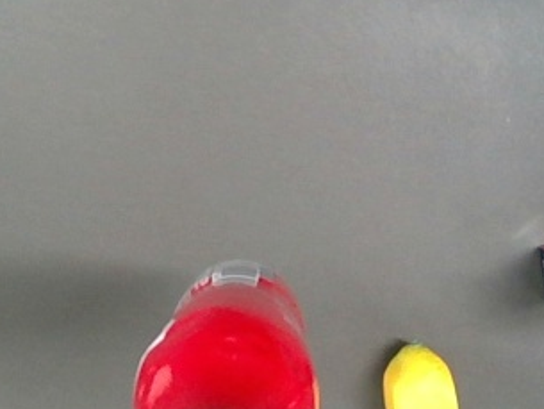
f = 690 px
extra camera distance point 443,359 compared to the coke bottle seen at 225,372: 345mm
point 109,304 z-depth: 495mm
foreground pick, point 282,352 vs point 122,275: Point 282,352
